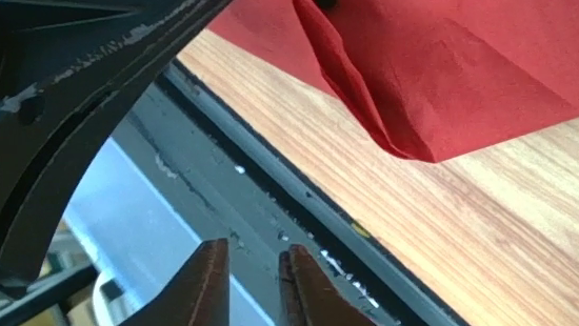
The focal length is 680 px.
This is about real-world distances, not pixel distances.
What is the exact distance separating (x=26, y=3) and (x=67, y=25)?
1.4cm

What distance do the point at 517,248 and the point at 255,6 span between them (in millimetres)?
122

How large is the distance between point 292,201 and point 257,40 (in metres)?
0.112

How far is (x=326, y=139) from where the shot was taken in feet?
0.936

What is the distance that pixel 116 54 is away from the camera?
0.652ft

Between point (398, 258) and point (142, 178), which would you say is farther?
point (142, 178)

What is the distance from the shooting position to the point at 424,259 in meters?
0.269

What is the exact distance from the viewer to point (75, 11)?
0.207 meters

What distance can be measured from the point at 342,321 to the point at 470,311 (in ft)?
0.583

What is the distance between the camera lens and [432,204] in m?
0.247

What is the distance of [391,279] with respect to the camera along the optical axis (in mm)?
301

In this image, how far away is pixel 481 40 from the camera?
18.6 cm

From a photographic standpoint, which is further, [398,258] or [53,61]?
[398,258]

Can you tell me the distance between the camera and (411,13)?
0.205 m

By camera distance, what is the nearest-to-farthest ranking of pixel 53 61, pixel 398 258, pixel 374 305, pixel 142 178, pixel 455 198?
pixel 53 61
pixel 455 198
pixel 398 258
pixel 374 305
pixel 142 178

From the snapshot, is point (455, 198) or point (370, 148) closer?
point (455, 198)

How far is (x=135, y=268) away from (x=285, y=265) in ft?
2.186

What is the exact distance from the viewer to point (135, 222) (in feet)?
2.105

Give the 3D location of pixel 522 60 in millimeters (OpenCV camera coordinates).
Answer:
(60, -26, 178)

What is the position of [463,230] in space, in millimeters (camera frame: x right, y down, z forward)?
(60, 24, 239)

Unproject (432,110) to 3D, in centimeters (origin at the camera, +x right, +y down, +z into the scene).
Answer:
(4.5, -1.6, 21.7)

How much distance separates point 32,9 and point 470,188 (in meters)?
0.151

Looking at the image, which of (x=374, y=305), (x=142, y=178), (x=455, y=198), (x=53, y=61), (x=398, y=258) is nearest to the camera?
(x=53, y=61)
